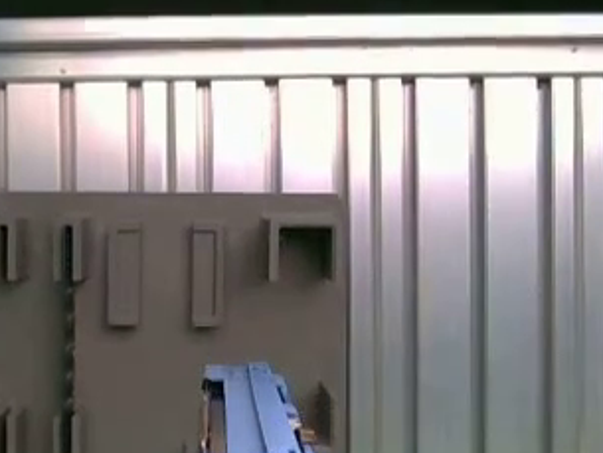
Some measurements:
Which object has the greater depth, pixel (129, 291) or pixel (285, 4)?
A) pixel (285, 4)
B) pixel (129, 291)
A) pixel (285, 4)
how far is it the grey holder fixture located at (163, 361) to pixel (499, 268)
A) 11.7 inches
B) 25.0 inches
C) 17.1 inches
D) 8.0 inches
D) 8.0 inches
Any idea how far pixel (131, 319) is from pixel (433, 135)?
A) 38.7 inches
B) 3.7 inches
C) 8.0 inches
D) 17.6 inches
C) 8.0 inches
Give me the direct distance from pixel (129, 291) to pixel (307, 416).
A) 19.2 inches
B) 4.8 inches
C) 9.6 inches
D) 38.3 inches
B) 4.8 inches
